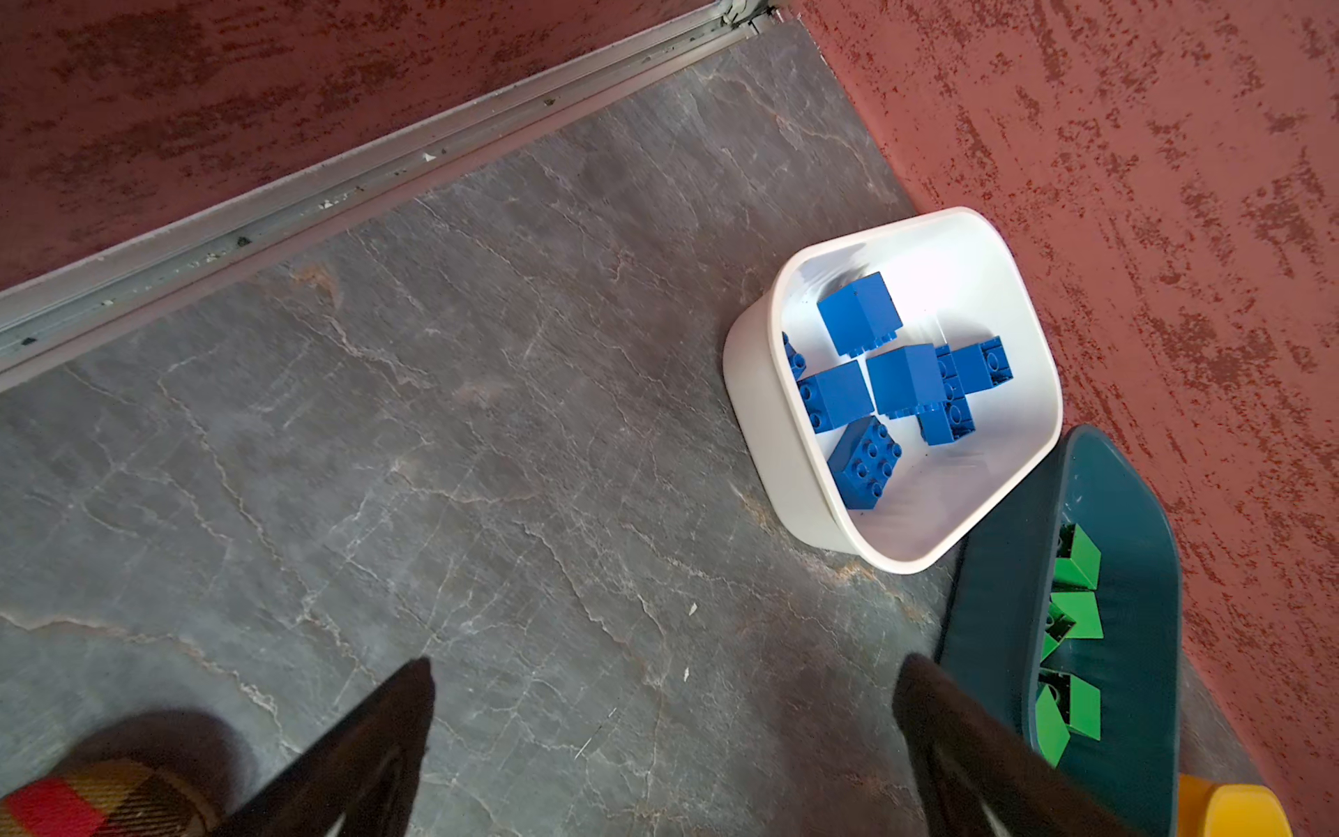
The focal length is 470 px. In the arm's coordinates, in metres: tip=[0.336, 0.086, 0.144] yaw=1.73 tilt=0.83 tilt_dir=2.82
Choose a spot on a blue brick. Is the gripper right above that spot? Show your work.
Blue brick: at (834, 393)
Where the gripper would land: (524, 607)
Gap right in the image ≈ 0.160 m
Gap up in the image ≈ 0.104 m
Image right, in the arm's axes = (cos(yaw), sin(yaw)) = (cos(1.73), sin(1.73)) = (-0.159, 0.987)
Image up, in the arm's axes = (-sin(yaw), cos(yaw)) = (-0.987, -0.159)
Move = gap right · image right + gap up · image up = 0.160 · (-0.159, 0.987) + 0.104 · (-0.987, -0.159) = (-0.128, 0.141) m
New position = tip + move = (0.336, 0.086) + (-0.128, 0.141) = (0.208, 0.227) m
Distance to move = √((-0.128)² + 0.141²) = 0.190 m
Lined up (within 0.02 m)? 0.190 ≥ 0.02, so no
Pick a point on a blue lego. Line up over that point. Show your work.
Blue lego: at (858, 312)
Where the gripper would land: (524, 607)
Gap right in the image ≈ 0.193 m
Gap up in the image ≈ 0.160 m
Image right, in the arm's axes = (cos(yaw), sin(yaw)) = (cos(1.73), sin(1.73)) = (-0.159, 0.987)
Image up, in the arm's axes = (-sin(yaw), cos(yaw)) = (-0.987, -0.159)
Move = gap right · image right + gap up · image up = 0.193 · (-0.159, 0.987) + 0.160 · (-0.987, -0.159) = (-0.189, 0.165) m
New position = tip + move = (0.336, 0.086) + (-0.189, 0.165) = (0.147, 0.251) m
Distance to move = √((-0.189)² + 0.165²) = 0.251 m
Lined up before the move (within 0.02 m)? 0.251 ≥ 0.02, so no
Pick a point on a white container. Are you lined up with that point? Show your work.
White container: at (941, 257)
Where the gripper would land: (524, 607)
Gap right in the image ≈ 0.280 m
Gap up in the image ≈ 0.217 m
Image right, in the arm's axes = (cos(yaw), sin(yaw)) = (cos(1.73), sin(1.73)) = (-0.159, 0.987)
Image up, in the arm's axes = (-sin(yaw), cos(yaw)) = (-0.987, -0.159)
Move = gap right · image right + gap up · image up = 0.280 · (-0.159, 0.987) + 0.217 · (-0.987, -0.159) = (-0.259, 0.242) m
New position = tip + move = (0.336, 0.086) + (-0.259, 0.242) = (0.077, 0.328) m
Distance to move = √((-0.259)² + 0.242²) = 0.354 m
Lined up (within 0.02 m)? 0.354 ≥ 0.02, so no
